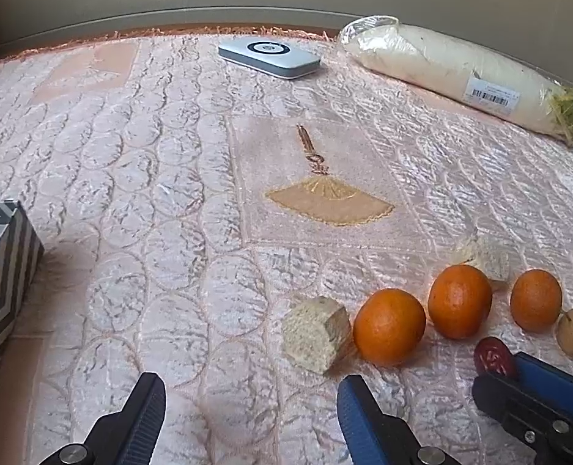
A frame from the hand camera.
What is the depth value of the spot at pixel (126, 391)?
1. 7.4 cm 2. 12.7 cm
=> 2. 12.7 cm
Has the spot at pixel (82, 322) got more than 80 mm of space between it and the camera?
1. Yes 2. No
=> 1. Yes
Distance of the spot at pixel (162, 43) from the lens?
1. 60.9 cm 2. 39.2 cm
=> 2. 39.2 cm
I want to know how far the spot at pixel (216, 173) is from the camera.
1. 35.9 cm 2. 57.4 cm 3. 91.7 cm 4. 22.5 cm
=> 4. 22.5 cm
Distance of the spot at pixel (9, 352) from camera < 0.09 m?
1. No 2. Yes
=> 1. No
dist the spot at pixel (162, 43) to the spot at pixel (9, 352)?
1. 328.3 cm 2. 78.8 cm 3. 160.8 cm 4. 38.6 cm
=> 4. 38.6 cm
